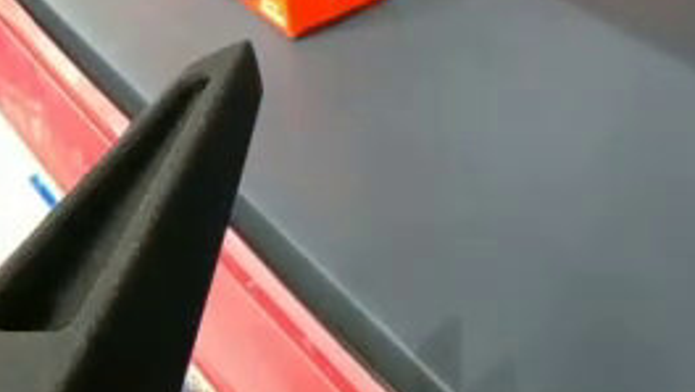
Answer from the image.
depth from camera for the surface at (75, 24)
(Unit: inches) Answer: Depth: 11.5 inches.
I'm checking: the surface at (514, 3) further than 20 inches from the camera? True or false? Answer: false
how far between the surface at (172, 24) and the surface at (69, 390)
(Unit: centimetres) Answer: ~22.1 centimetres
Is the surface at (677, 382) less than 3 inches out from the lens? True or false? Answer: false
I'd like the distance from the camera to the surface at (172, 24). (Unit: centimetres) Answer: 28.7 centimetres.
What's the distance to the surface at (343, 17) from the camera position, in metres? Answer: 0.275 metres or so.
